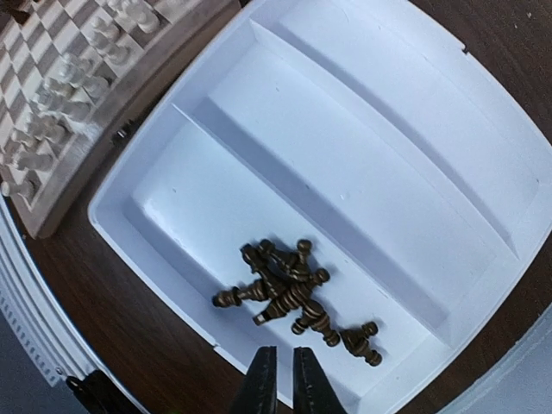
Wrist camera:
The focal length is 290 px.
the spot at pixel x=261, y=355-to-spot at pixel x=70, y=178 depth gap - 12.3 centimetres
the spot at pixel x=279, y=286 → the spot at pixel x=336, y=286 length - 4.3 centimetres
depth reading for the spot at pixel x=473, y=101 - 18.5 centimetres
